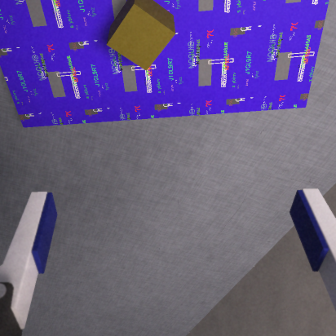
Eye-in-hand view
Q1. Depth estimate for pixel 56,276, please. Answer in inches. Just the number.
A1. 18.7

Q2. Depth estimate for the book at pixel 201,71, please. Answer in inches. Just the number.
A2. 11.0

Q3. Depth estimate for the block at pixel 141,29, please. Answer in inches. Just the number.
A3. 8.9

